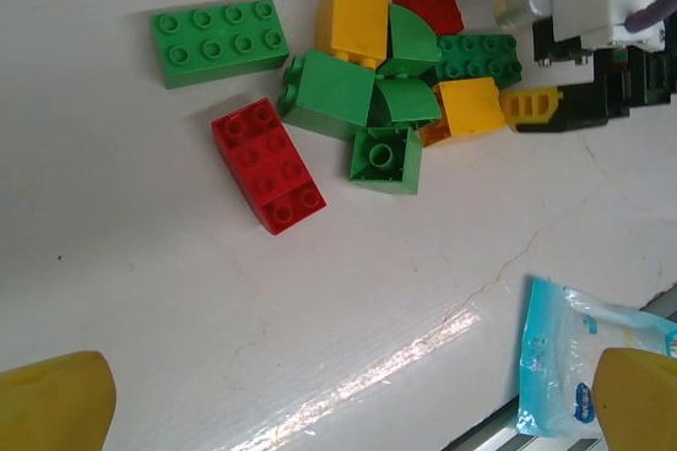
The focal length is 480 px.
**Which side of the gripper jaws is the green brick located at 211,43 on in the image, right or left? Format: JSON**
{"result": "left"}

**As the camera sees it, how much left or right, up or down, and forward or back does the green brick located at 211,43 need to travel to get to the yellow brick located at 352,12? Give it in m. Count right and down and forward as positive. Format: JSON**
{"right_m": 0.069, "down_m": -0.022, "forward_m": 0.019}

